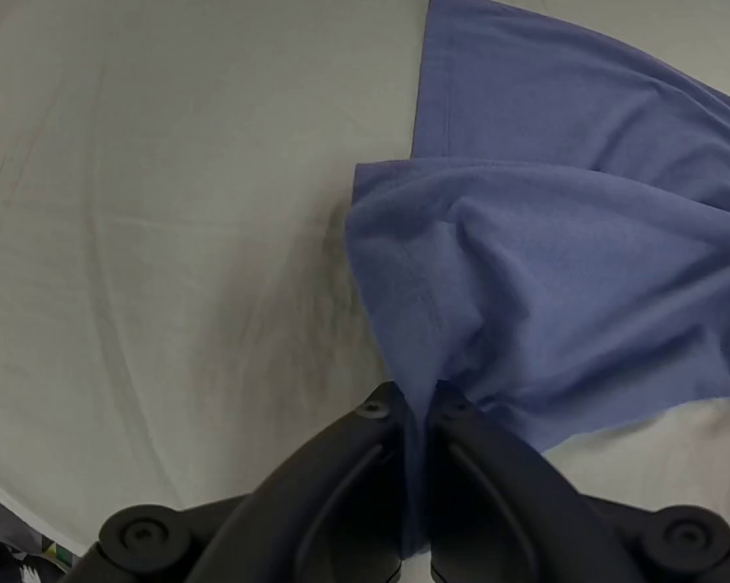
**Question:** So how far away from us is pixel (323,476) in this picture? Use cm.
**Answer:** I'd say 7.1 centimetres.

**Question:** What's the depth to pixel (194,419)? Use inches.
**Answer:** Estimated at 5.8 inches.

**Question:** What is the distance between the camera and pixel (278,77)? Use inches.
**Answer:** Maybe 7.9 inches.

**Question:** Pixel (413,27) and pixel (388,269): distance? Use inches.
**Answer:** Close to 7.6 inches.

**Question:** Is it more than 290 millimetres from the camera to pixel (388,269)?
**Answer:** no

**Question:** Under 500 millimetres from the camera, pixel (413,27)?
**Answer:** yes

